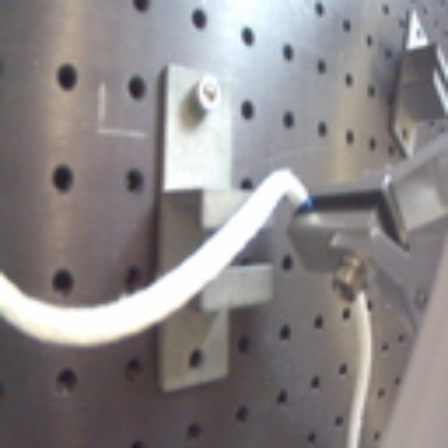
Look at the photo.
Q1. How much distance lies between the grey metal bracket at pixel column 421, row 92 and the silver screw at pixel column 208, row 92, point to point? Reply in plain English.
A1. That's roughly 16.5 cm.

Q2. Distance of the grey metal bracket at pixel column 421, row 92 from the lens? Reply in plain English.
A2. Close to 21.7 cm.

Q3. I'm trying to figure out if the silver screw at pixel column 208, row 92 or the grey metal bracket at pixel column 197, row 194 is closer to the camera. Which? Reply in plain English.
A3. The grey metal bracket, it seems.

